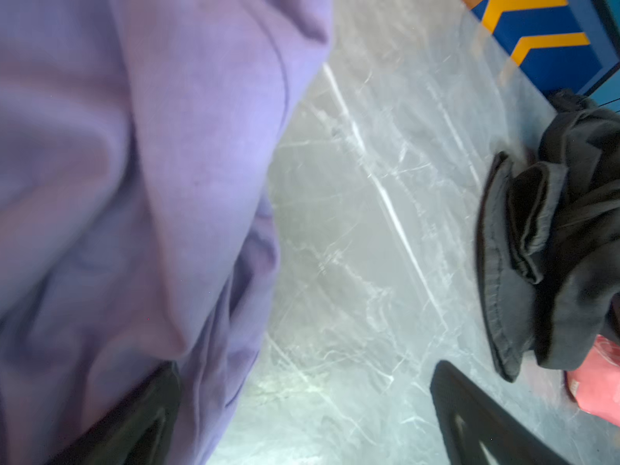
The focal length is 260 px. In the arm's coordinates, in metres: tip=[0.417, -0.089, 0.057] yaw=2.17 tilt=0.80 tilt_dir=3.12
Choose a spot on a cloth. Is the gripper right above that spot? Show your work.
Cloth: at (584, 267)
Spot straight below the gripper: (262, 350)
Gap right in the image ≈ 0.285 m
Gap up in the image ≈ 0.039 m
Image right, in the arm's axes = (cos(yaw), sin(yaw)) = (cos(2.17), sin(2.17)) = (-0.564, 0.826)
Image up, in the arm's axes = (-sin(yaw), cos(yaw)) = (-0.826, -0.564)
Move = gap right × image right + gap up × image up = 0.285 × (-0.564, 0.826) + 0.039 × (-0.826, -0.564) = (-0.193, 0.213) m
Goal = tip + move = (0.417, -0.089) + (-0.193, 0.213) = (0.224, 0.124) m
Distance to move = √((-0.193)² + 0.213²) = 0.287 m
Lined up (within 0.02 m)? 0.287 ≥ 0.02, so no
